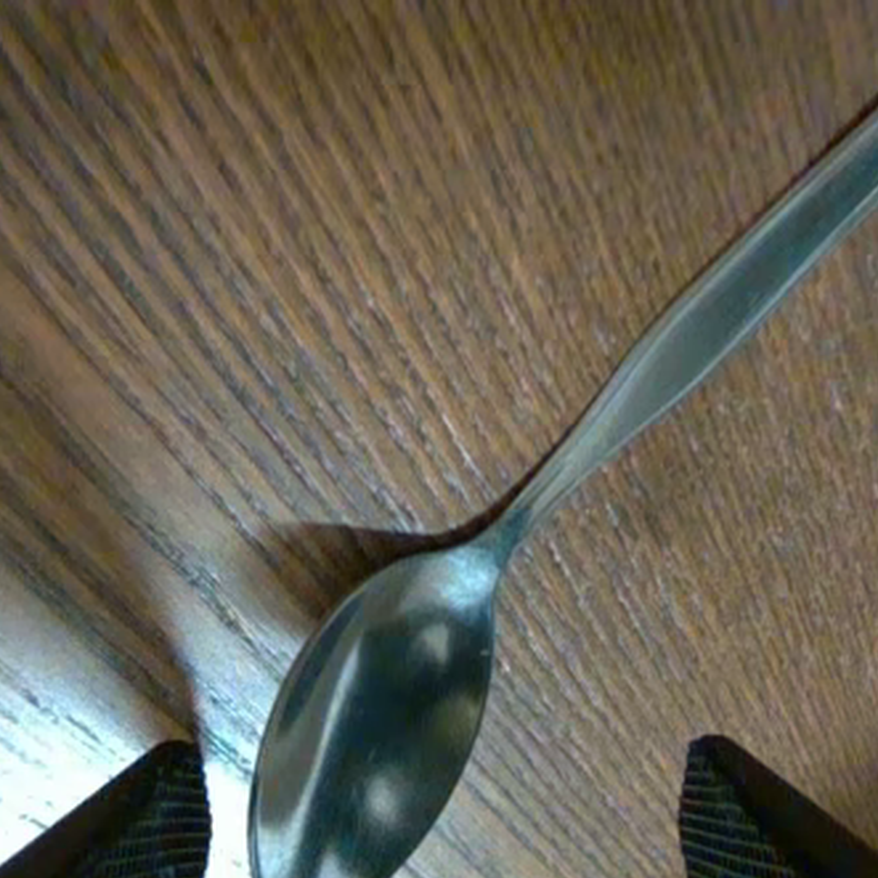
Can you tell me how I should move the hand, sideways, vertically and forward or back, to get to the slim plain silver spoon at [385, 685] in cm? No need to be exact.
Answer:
1 centimetre to the left / 1 centimetre up / 0 centimetres forward.
